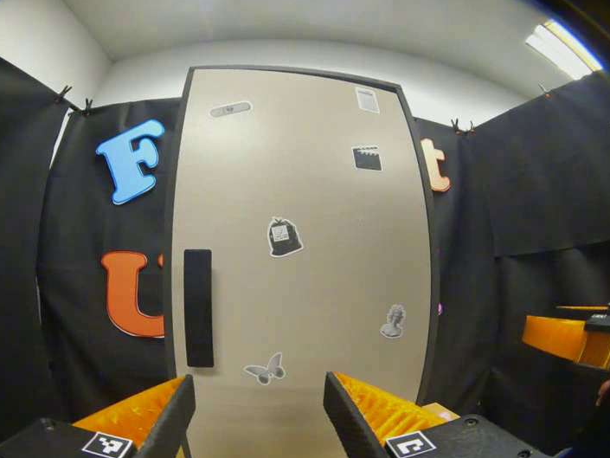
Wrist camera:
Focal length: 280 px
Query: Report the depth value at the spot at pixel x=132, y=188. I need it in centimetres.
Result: Approximately 76.3 cm.
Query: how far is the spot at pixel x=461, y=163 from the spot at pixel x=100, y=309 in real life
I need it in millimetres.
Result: Roughly 1582 mm in a straight line.
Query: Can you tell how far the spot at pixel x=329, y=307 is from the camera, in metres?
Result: 0.326 m or so.
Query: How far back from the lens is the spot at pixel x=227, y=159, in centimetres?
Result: 33.7 cm, roughly.
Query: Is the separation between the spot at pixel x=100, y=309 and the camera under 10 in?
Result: no
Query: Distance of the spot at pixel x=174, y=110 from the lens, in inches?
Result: I'd say 33.6 in.
